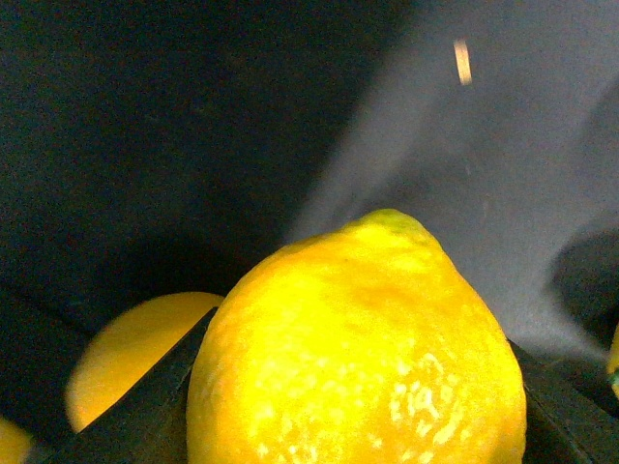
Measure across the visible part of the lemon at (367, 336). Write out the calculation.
Actual size ≈ 5.4 cm
Opposite edges: (205, 336), (504, 336)
Apparent size = 504 − 205 = 299 px
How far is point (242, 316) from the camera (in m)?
0.065
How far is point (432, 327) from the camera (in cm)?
6.2
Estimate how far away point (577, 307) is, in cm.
16.3
